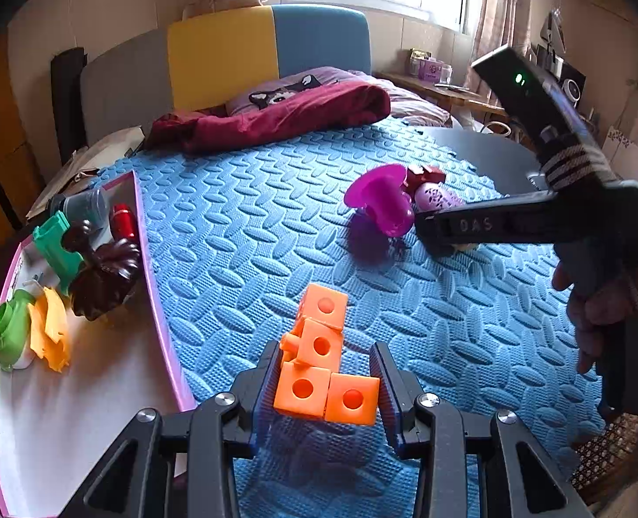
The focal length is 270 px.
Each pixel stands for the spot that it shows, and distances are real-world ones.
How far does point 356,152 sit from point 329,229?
0.541 ft

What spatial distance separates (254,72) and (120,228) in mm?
852

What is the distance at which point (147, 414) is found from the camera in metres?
0.06

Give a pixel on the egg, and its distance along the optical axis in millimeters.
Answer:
[435, 199], 201 millimeters

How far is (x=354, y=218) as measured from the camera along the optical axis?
0.22 m

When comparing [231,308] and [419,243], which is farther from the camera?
[419,243]

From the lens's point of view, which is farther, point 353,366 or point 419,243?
point 419,243

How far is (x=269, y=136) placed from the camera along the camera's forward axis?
0.33m

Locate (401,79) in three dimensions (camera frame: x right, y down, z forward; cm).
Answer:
(35.8, -80.6, 96.7)

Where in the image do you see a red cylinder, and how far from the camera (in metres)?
(124,223), 0.181 metres

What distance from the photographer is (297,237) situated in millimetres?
203

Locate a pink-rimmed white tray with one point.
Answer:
(86, 409)

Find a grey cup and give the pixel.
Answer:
(82, 206)

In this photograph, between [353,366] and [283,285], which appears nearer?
[353,366]

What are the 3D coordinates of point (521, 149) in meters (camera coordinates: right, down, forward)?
(0.537, -0.306, 0.527)

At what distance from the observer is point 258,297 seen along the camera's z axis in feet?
0.54

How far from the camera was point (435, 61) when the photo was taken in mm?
1064

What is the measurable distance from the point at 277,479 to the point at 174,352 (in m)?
0.09

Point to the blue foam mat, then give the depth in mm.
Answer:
(249, 243), 198 mm

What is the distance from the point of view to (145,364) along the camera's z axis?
0.407ft

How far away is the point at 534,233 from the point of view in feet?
0.29

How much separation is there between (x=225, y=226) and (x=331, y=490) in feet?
0.65
